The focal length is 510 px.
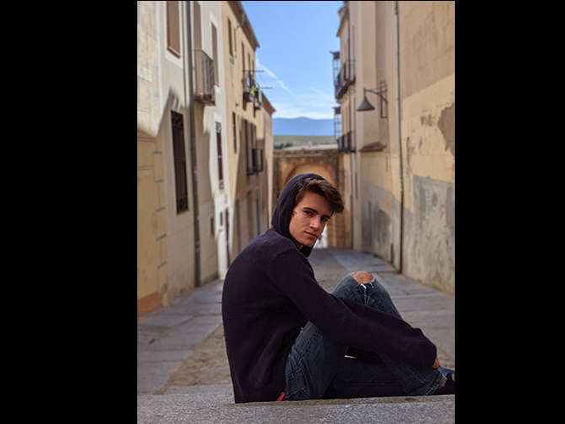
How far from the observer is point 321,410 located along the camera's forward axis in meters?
1.97

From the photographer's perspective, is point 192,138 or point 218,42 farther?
point 218,42

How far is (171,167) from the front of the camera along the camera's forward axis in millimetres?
7827

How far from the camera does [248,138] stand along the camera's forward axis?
18243mm

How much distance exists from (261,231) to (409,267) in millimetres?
13743

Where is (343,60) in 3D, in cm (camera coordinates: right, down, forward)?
(273, -677, 2275)

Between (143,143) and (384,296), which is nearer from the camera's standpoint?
(384,296)

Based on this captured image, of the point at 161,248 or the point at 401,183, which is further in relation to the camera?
the point at 401,183

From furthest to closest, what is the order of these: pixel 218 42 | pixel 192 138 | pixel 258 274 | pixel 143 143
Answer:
pixel 218 42
pixel 192 138
pixel 143 143
pixel 258 274

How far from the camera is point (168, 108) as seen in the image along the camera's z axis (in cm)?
786

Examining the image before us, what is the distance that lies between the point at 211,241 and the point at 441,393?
8.98m

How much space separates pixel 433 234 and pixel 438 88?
2.23 meters

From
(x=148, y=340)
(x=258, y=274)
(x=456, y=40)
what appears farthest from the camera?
(x=148, y=340)

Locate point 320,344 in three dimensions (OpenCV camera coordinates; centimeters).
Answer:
(16, 54, 208)

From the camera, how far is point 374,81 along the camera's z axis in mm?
15849

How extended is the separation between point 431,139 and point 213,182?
5137 millimetres

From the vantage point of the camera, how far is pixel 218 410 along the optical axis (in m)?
2.02

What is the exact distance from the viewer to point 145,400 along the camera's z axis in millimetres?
2551

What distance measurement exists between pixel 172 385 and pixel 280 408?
2.01 meters

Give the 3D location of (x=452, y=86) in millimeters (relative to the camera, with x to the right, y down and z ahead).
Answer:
(2236, -1652, 6636)

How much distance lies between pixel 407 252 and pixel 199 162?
171 inches

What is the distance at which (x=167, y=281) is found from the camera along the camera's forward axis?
736 cm

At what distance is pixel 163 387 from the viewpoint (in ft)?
12.1
